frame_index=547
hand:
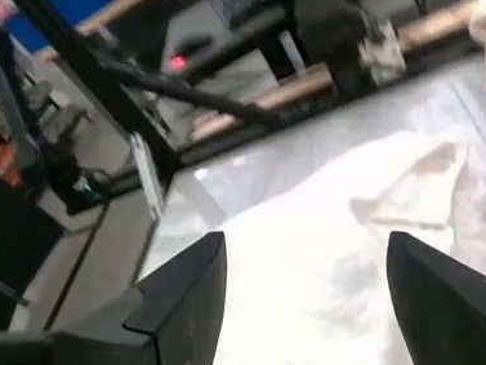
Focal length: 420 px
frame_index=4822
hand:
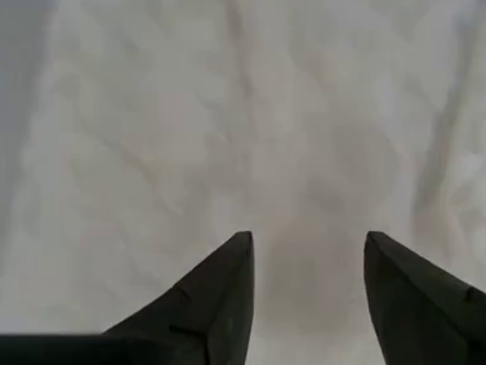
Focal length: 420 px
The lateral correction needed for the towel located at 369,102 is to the right.
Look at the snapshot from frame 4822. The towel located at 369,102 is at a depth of 6 in.
